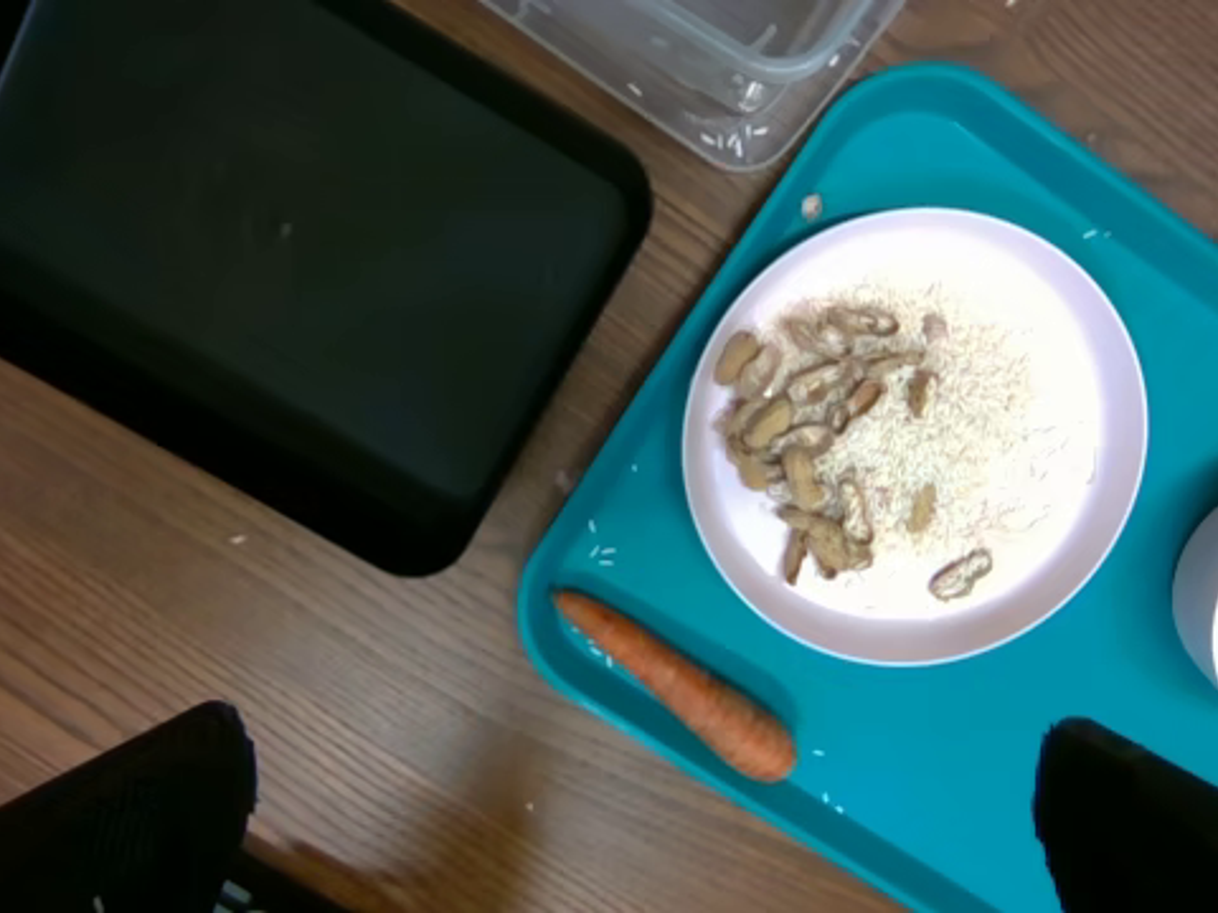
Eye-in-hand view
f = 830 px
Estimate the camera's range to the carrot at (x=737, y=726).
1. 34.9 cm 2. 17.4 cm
1.
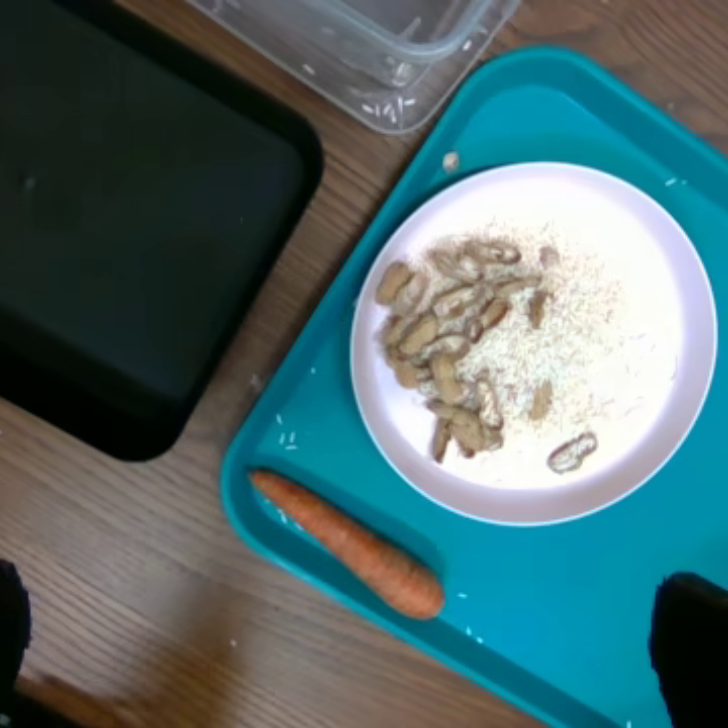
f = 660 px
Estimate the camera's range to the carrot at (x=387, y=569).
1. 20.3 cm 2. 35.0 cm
2.
